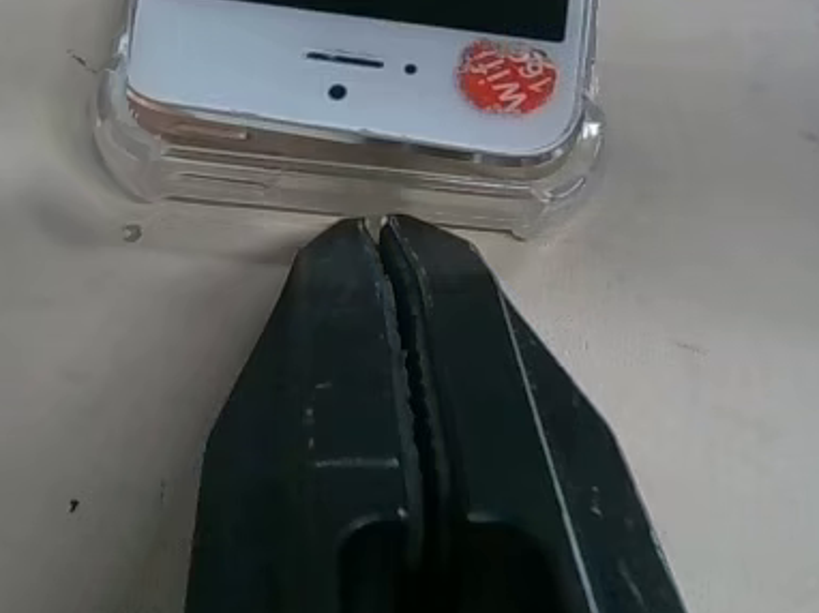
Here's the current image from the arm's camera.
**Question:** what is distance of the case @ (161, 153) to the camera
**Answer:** 10.2 cm

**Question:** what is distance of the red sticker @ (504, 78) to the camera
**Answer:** 10.1 cm

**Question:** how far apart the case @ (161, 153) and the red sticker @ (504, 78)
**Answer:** 4.2 cm

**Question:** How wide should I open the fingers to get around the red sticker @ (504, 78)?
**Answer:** 1.2 cm

